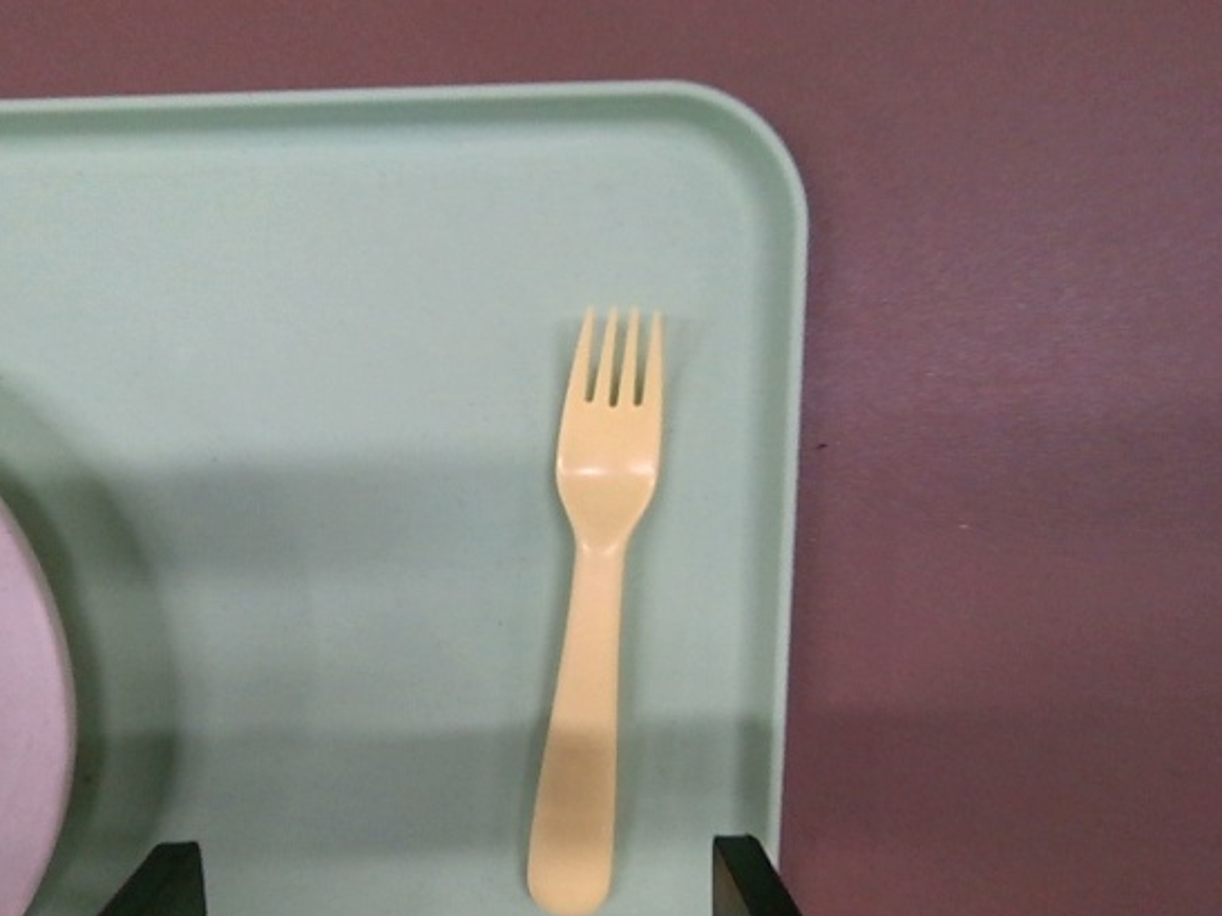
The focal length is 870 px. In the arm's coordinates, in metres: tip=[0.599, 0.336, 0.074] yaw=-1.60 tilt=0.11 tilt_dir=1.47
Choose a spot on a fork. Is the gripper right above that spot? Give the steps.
Fork: pixel (595, 615)
Where the gripper would land: (504, 734)
Offset right in the image ≈ 0.025 m
Offset up in the image ≈ 0.034 m
Image right, in the arm's axes = (cos(yaw), sin(yaw)) = (cos(-1.60), sin(-1.60)) = (-0.029, -1.000)
Image up, in the arm's axes = (-sin(yaw), cos(yaw)) = (1.000, -0.029)
Move = offset right * image right + offset up * image up = 0.025 * (-0.029, -1.000) + 0.034 * (1.000, -0.029) = (0.033, -0.026) m
New position = tip + move = (0.599, 0.336) + (0.033, -0.026) = (0.632, 0.310) m
Length of the move = sqrt(0.033^2 + (-0.026)^2) = 0.042 m
Lined up (within 0.02 m)? 0.042 >= 0.02, so no
